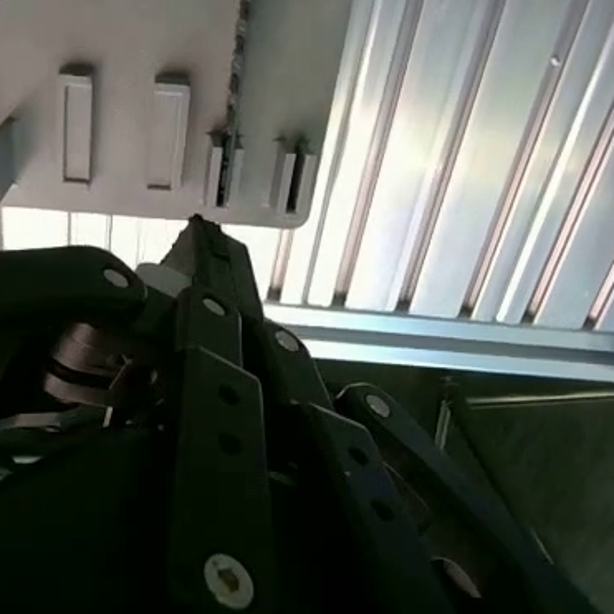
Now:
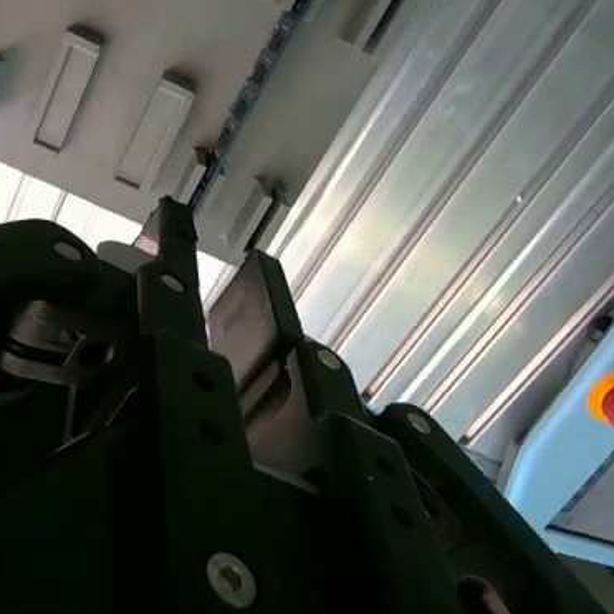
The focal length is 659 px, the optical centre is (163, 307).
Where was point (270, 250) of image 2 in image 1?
[317, 196]
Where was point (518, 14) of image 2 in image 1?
out of view
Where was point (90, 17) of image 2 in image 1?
[74, 55]
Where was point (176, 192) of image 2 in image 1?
[205, 181]
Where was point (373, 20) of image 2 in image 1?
out of view
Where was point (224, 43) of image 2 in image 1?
[199, 29]
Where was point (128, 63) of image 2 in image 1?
[121, 81]
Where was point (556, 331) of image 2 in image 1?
out of view
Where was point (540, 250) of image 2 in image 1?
[598, 102]
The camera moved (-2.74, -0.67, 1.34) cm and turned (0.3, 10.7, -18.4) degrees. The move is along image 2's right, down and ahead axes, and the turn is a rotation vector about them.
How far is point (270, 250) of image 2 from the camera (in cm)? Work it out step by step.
In image 1: (317, 196)
Lens distortion: small
With the camera's turn undone = (317, 196) rotated by (-0.3, -10.7, 18.4) degrees = (219, 236)
Disparity in x = 219 - 270 = -51 px
Pixels from centre = 219 - 163 = 56 px
Depth = (focal length × move right - pixels from centre × move ahead) / disparity = (659 × (-2.74) - 56 × 1.34) / (-51) = (-1805.66 - 75.04) / (-51) = -1880.7 / (-51) = 36.9 cm
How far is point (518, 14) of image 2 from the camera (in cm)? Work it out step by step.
In image 1: out of view, so can't triangulate
Estimated depth ≈ 30.1 cm
